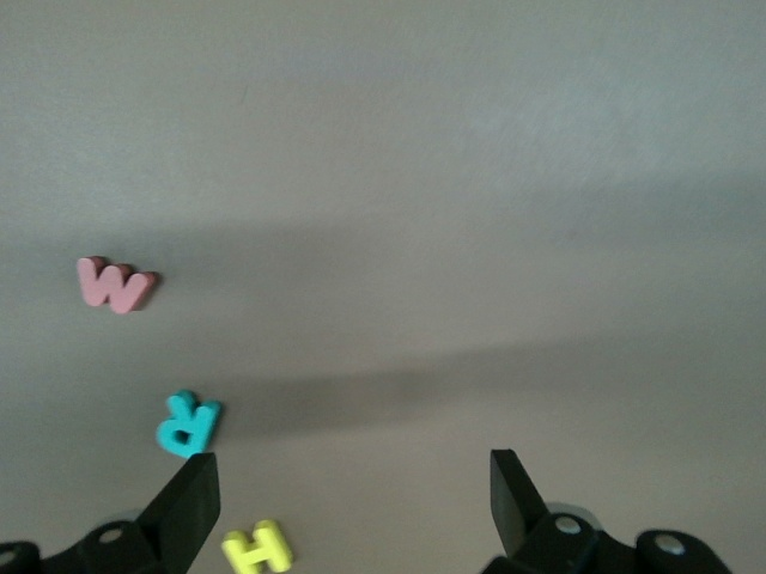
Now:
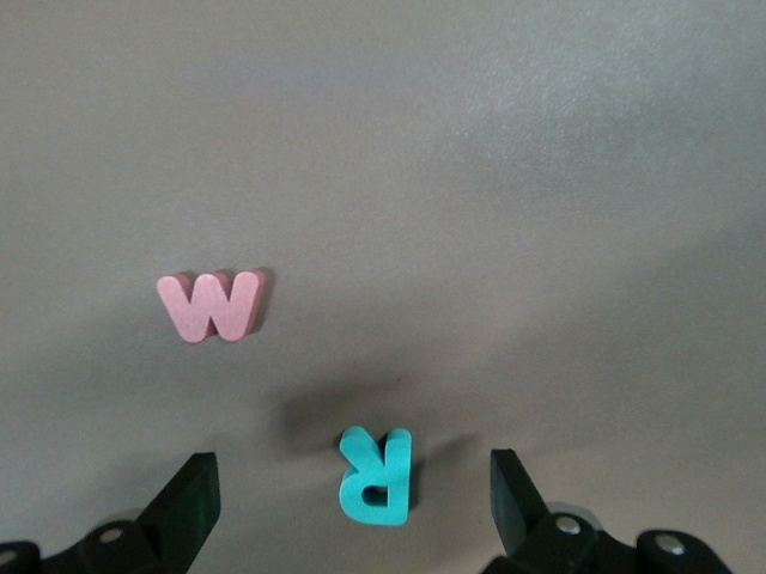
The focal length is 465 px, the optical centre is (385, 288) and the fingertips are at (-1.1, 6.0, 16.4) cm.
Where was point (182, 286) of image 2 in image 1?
[95, 267]
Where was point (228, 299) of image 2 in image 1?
[124, 285]
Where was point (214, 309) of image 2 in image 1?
[113, 289]
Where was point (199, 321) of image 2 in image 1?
[99, 293]
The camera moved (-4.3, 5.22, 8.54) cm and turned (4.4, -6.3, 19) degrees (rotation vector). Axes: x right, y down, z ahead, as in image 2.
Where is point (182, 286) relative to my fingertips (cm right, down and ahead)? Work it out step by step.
In image 1: (95, 267)
Lens distortion: small
With the camera's turn undone = (95, 267) rotated by (-4.4, 6.3, -19) degrees = (173, 385)
Shift in y = 385 - 286 = 99 px
Pixels from centre = 385 - 288 = 97 px
Depth = (focal length * move down - pixels from centre * move ahead) / shift = (465 * 5.22 - 97 * 8.54) / 99 = (2427.3 - 828.38) / 99 = 1598.92 / 99 = 16.2 cm
Right of the camera = (x - centre x) * depth / focal length = (182 - 385) * 16.2 / 465 = -7.1 cm
Down from the camera = (y - centre y) * depth / focal length = (286 - 288) * 16.2 / 465 = -0.1 cm
From the fingertips = (right, down, depth) - fingertips = (-7.1, -0.1, 16.2) - (-1.1, 6.0, 16.4) = (-6.0, -6.1, -0.2) cm
If I closed now, would that point be between the fingertips? no
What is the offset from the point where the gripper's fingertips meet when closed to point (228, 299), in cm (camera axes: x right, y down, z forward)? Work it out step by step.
In image 1: (124, 285)
Lens distortion: small
With the camera's turn undone = (124, 285) rotated by (-4.4, 6.3, -19) degrees = (203, 393)
Shift in y = 393 - 299 = 94 px
Pixels from centre = 393 - 288 = 105 px
Depth = (focal length * move down - pixels from centre * move ahead) / shift = (465 * 5.22 - 105 * 8.54) / 94 = (2427.3 - 896.7) / 94 = 1530.6 / 94 = 16.3 cm
Right of the camera = (x - centre x) * depth / focal length = (228 - 385) * 16.3 / 465 = -5.5 cm
Down from the camera = (y - centre y) * depth / focal length = (299 - 288) * 16.3 / 465 = 0.4 cm
From the fingertips = (right, down, depth) - fingertips = (-5.5, 0.4, 16.3) - (-1.1, 6.0, 16.4) = (-4.4, -5.6, -0.1) cm
If I closed now, would that point be between the fingertips? no
